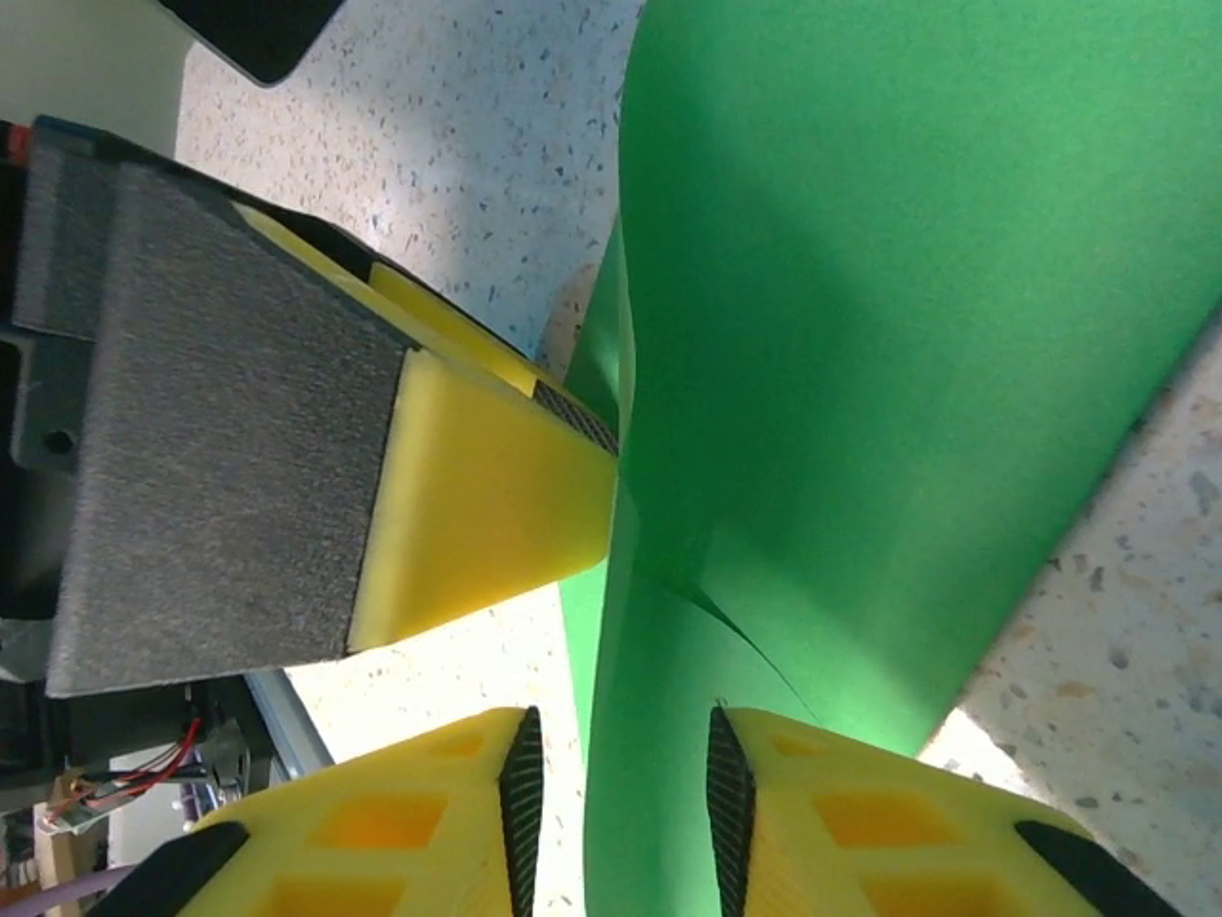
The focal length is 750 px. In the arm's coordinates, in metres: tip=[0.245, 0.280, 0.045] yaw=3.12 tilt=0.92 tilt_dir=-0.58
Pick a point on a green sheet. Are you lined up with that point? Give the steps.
Green sheet: pixel (919, 268)
Where the gripper would land if it went straight down: (801, 680)
Offset right in the picture ≈ 0.020 m
Offset up in the picture ≈ 0.060 m
Picture right, in the arm's axes = (cos(yaw), sin(yaw)) = (cos(3.12), sin(3.12)) = (-1.000, 0.022)
Picture up, in the arm's axes = (-sin(yaw), cos(yaw)) = (-0.022, -1.000)
Move = offset right × picture right + offset up × picture up = 0.020 × (-1.000, 0.022) + 0.060 × (-0.022, -1.000) = (-0.021, -0.060) m
Target = tip + move = (0.245, 0.280) + (-0.021, -0.060) = (0.224, 0.220) m
Length of the move = √((-0.021)² + (-0.060)²) = 0.064 m
Lined up (within 0.02 m)? 0.064 ≥ 0.02, so no
